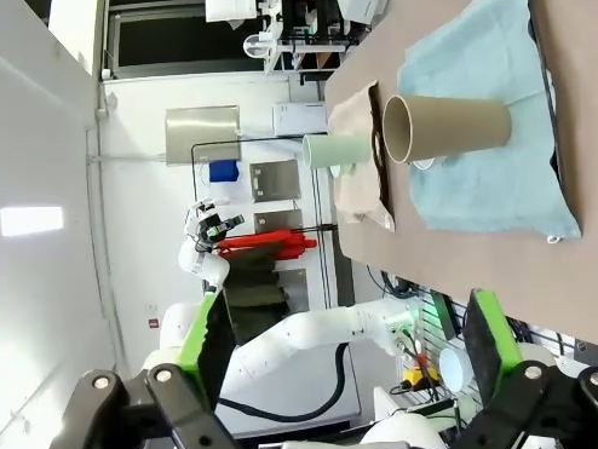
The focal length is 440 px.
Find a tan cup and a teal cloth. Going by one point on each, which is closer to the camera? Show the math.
Tan cup: at (424, 128), depth ≈ 51.0 cm
Teal cloth: at (479, 56), depth ≈ 60.8 cm
Comparison: 51.0 < 60.8
Closer to the camera: tan cup
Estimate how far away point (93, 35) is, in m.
3.94
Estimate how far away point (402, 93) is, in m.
0.85
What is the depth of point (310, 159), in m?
1.05
